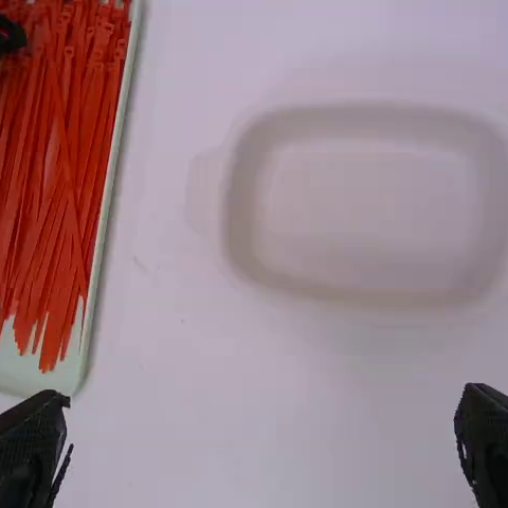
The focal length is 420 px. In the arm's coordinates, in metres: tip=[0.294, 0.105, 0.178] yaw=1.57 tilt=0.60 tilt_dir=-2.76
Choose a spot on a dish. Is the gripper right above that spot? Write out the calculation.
Dish: at (376, 118)
Going straight down, the gripper lands at: (337, 334)
Error right in the image ≈ 0.032 m
Error up in the image ≈ 0.149 m
Image right, in the arm's axes = (cos(yaw), sin(yaw)) = (cos(1.57), sin(1.57)) = (0.001, 1.000)
Image up, in the arm's axes = (-sin(yaw), cos(yaw)) = (-1.000, 0.001)
Move = error right * image right + error up * image up = 0.032 * (0.001, 1.000) + 0.149 * (-1.000, 0.001) = (-0.149, 0.032) m
Goal = tip + move = (0.294, 0.105) + (-0.149, 0.032) = (0.145, 0.137) m
Distance to move = sqrt((-0.149)^2 + 0.032^2) = 0.152 m
Lined up (within 0.02 m)? 0.152 >= 0.02, so no
